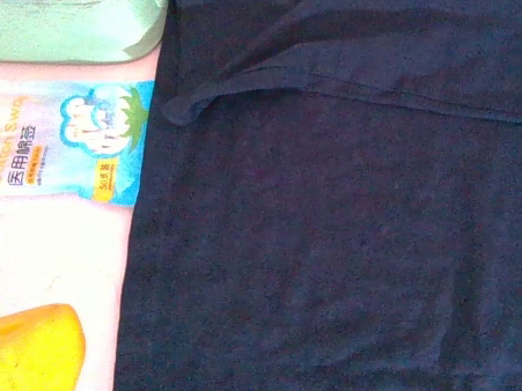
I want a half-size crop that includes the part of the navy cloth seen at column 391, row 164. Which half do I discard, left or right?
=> left
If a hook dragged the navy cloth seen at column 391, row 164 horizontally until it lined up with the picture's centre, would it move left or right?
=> left
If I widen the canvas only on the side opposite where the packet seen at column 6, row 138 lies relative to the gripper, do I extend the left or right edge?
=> right
